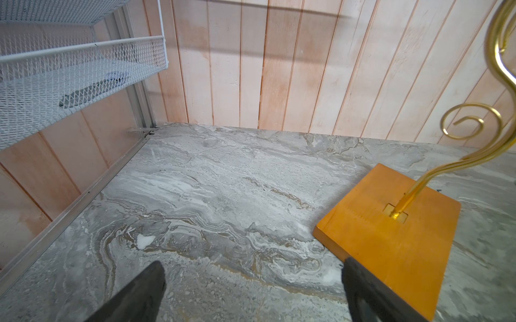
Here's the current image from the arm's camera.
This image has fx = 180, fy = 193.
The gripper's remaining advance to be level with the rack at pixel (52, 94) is 0.122 m.
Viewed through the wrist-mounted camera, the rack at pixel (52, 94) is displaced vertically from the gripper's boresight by 0.066 m up.
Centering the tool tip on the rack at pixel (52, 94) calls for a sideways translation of 0.193 m left.
